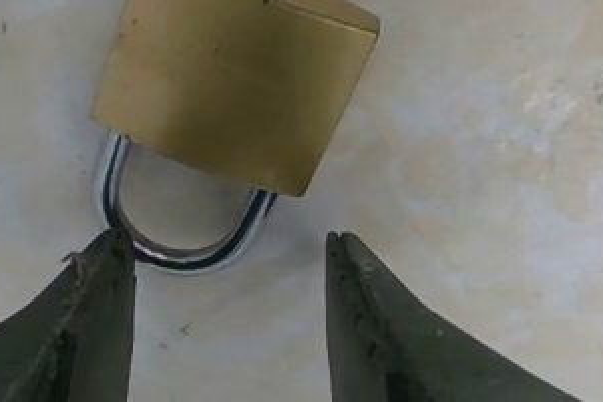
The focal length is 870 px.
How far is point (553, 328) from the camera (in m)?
0.158
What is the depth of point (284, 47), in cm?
12.5
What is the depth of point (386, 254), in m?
0.155
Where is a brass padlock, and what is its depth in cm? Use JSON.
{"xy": [242, 49], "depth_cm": 12.5}
